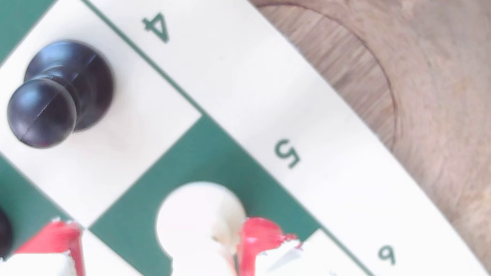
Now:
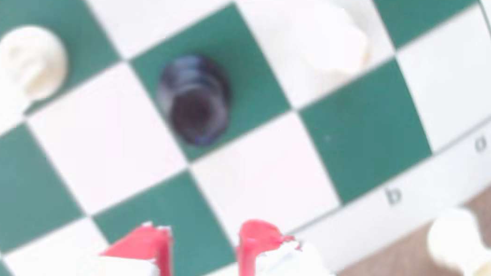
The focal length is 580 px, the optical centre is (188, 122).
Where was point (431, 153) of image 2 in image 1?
out of view
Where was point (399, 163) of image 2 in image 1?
out of view
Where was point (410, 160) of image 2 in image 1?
out of view
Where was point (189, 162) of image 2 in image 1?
out of view
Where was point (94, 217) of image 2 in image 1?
out of view
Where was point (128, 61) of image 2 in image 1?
out of view
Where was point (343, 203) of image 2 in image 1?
out of view
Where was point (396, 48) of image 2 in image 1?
out of view
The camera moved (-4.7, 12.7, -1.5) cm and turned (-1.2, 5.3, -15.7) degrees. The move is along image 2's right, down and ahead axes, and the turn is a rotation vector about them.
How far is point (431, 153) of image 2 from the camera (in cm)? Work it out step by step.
Same point in image 1: out of view, so can't triangulate
Estimated depth ≈ 17.2 cm
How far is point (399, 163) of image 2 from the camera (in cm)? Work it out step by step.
Same point in image 1: out of view, so can't triangulate
Estimated depth ≈ 17.3 cm
